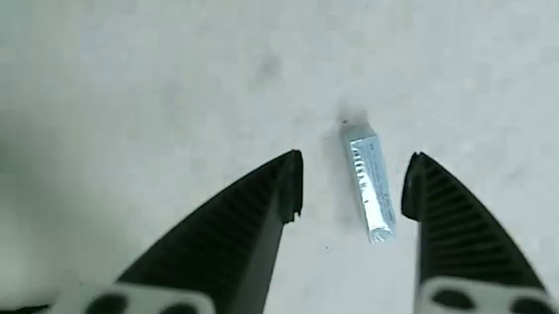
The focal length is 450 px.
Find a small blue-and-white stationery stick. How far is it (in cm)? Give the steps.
Pixel: (370, 184)
Opposite edges: (356, 124), (387, 240)
Apparent size = sqrt((387 - 356)^2 + (240 - 124)^2) = 120 px
Actual size ≈ 7.0 cm
Distance = focal length * actual size / apparent size = 450 * 7.0 / 120 = 26.2 cm
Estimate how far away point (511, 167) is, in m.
0.26
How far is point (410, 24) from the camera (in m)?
0.24
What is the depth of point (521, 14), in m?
0.25
